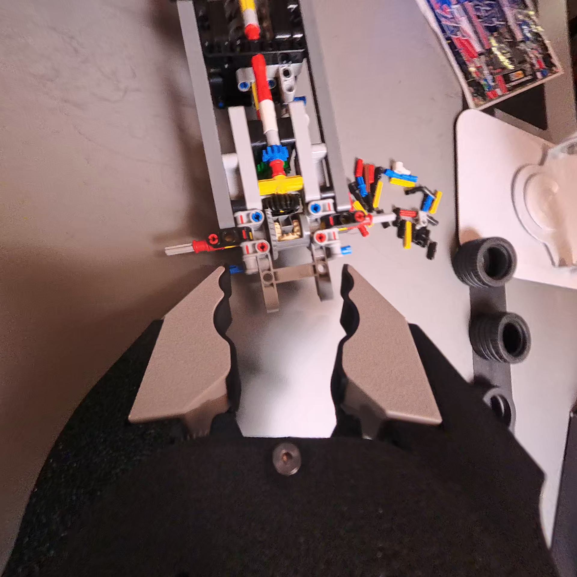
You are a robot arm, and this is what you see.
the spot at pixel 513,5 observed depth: 0.297m
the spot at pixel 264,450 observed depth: 0.051m
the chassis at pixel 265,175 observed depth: 0.135m
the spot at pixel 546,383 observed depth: 0.240m
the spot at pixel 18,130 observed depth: 0.135m
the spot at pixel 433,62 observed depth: 0.243m
